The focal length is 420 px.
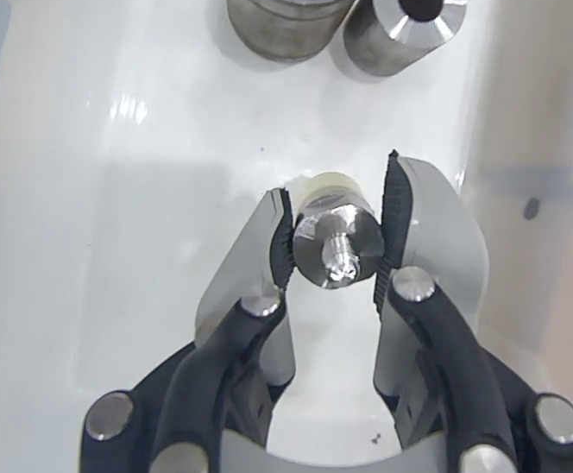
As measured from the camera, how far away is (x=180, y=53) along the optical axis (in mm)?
187

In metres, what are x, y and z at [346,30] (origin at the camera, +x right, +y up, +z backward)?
(0.026, 0.096, -0.182)

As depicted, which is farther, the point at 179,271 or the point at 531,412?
the point at 179,271

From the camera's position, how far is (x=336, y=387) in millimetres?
219

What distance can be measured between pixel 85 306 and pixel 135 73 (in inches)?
4.19

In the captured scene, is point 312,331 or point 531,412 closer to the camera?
point 531,412

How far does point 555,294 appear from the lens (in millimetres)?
138

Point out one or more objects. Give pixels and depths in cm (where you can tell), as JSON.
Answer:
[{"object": "smaller silver cylinder", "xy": [408, 15], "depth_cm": 14.6}, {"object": "small metal stud", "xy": [336, 251]}]

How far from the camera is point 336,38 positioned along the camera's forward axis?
19.0 cm

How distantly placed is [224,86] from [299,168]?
0.051 m

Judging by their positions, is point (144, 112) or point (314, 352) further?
point (314, 352)

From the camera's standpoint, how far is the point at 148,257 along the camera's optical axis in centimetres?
20.2

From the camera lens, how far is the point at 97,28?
183mm

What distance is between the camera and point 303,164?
199mm

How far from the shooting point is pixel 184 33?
0.186 meters

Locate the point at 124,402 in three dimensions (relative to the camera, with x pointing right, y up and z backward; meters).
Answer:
(-0.029, -0.029, -0.081)

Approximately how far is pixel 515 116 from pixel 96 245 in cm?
20.1

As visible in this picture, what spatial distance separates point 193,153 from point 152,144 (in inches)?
0.71
